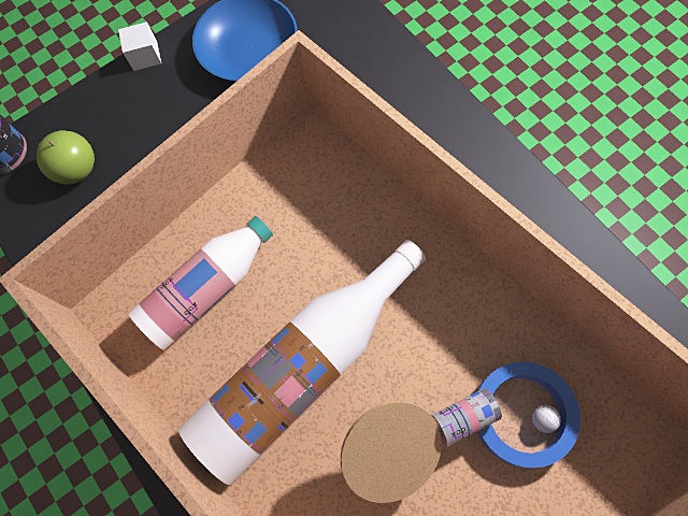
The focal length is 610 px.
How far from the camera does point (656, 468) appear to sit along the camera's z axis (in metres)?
0.609

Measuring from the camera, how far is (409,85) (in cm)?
77.6

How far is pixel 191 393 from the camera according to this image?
0.659 metres

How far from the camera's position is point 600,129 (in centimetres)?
145.8

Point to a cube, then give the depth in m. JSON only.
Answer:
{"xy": [140, 46], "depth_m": 0.772}

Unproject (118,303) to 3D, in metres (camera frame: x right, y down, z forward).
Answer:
(-0.258, 0.052, 0.697)

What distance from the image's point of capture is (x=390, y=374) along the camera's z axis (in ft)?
2.145

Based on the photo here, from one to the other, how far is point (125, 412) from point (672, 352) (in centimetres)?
48.7

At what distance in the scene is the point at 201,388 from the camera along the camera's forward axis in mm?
660

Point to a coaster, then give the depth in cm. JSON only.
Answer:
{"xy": [390, 452], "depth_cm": 56.6}

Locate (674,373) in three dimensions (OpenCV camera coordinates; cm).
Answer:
(30.3, 10.6, 55.8)

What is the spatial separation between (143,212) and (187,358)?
0.552 feet

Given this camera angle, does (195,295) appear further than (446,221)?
No

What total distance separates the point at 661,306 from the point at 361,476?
37.7cm

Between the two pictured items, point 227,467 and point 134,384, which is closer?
point 227,467

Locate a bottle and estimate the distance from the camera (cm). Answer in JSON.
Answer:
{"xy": [291, 370], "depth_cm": 58.6}

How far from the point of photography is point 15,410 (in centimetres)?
131.1

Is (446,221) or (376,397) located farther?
(446,221)

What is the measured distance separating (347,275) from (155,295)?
21.0 cm

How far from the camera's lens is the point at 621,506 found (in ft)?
1.965
